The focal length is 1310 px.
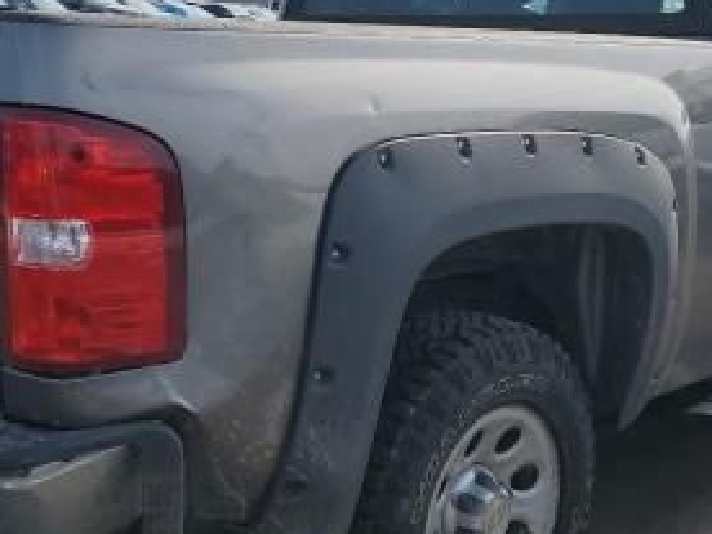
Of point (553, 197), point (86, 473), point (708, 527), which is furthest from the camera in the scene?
point (708, 527)

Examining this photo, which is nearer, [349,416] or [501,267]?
[349,416]

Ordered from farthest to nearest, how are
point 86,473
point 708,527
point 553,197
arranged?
point 708,527
point 553,197
point 86,473

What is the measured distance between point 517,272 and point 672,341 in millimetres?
490

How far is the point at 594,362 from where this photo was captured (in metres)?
3.36

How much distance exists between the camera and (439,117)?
2.65 m

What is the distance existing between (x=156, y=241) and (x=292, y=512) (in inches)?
25.3

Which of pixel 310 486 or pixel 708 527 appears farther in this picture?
pixel 708 527

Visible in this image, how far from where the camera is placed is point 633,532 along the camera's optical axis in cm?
398

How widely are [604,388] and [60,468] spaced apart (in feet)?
5.53

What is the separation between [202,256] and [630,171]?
1235 mm

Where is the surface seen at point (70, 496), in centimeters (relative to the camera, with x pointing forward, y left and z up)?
(215, 47, -38)

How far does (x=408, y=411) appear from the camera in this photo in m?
2.70

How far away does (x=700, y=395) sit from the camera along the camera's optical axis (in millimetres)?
4037

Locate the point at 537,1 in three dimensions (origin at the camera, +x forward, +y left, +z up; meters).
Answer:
(4.04, -0.56, 0.82)

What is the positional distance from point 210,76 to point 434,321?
2.83ft

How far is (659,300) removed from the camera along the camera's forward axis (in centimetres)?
323

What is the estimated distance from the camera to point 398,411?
2702 mm

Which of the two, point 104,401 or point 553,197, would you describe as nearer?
point 104,401

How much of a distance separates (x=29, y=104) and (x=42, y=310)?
0.34 meters

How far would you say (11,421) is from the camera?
2242 millimetres

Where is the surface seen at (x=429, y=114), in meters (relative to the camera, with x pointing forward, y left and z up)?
(2.63, -0.15, 0.31)

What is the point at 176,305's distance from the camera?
7.37 feet
